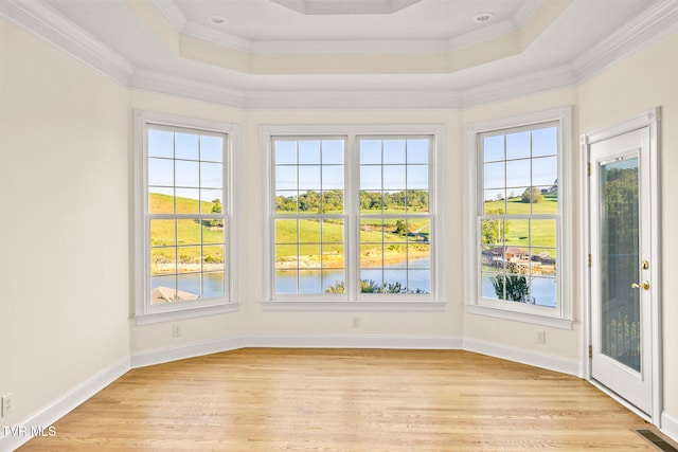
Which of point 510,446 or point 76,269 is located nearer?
point 510,446

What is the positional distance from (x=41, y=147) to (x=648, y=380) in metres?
4.36

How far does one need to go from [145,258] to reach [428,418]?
2.89 meters

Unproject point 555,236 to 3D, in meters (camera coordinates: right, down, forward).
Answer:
(2.00, 0.10, 4.47)

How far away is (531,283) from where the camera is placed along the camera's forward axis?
15.2 ft

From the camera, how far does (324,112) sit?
512cm

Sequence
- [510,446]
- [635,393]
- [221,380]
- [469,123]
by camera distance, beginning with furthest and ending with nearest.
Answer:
[469,123], [221,380], [635,393], [510,446]

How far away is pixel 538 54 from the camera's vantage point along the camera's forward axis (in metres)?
4.04

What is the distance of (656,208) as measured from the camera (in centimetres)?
321

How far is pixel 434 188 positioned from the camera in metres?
5.14

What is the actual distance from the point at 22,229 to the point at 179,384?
1774 millimetres

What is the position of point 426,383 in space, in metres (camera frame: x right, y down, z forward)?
(0.73, 1.31, 4.04)

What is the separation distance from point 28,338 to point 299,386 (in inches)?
77.4

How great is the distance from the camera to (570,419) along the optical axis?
333 centimetres

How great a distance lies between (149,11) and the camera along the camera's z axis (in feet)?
11.6

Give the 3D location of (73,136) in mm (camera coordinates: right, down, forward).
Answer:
(-1936, -657, 3539)

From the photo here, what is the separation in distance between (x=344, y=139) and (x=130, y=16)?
2.43 m

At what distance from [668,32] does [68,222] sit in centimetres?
424

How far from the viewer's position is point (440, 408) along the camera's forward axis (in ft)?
11.6

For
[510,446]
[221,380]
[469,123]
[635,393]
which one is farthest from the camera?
[469,123]

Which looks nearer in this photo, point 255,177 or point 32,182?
point 32,182

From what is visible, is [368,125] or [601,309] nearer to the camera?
[601,309]

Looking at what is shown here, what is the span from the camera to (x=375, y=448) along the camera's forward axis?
9.53 ft
